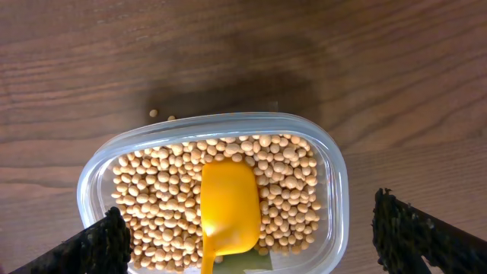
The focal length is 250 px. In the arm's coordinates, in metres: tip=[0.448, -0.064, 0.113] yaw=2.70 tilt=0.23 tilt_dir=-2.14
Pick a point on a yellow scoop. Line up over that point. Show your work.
Yellow scoop: at (230, 212)
Spot straight below the gripper: (238, 171)
Offset right in the picture: about -0.005 m
Offset up in the picture: about -0.023 m
Picture right, in the arm's axes = (cos(yaw), sin(yaw)) = (cos(2.70), sin(2.70)) = (-0.904, 0.427)
Picture up, in the arm's axes = (-sin(yaw), cos(yaw)) = (-0.427, -0.904)
Move = offset right * picture right + offset up * picture up = -0.005 * (-0.904, 0.427) + (-0.023) * (-0.427, -0.904) = (0.014, 0.019) m
Target = tip + move = (0.448, -0.064) + (0.014, 0.019) = (0.462, -0.045) m
Distance to move = sqrt(0.014^2 + 0.019^2) = 0.024 m
Lined up before the move (within 0.02 m)? 0.024 >= 0.02, so no
